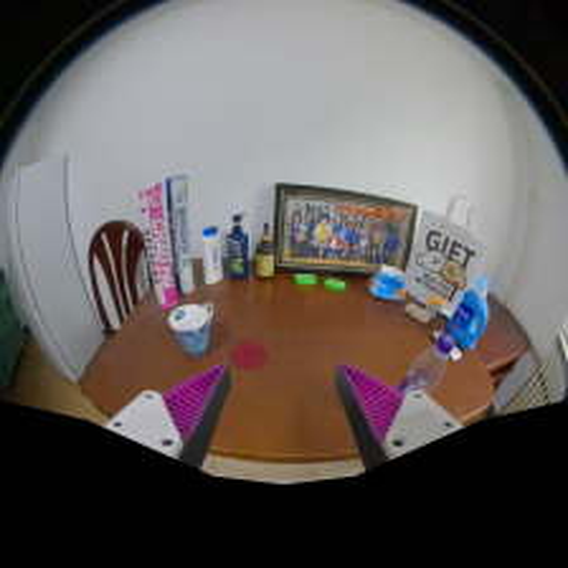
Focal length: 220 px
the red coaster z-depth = 51 centimeters
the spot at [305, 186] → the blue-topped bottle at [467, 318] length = 74 centimeters
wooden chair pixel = [112, 267]
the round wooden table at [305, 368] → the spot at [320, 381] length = 5 centimeters
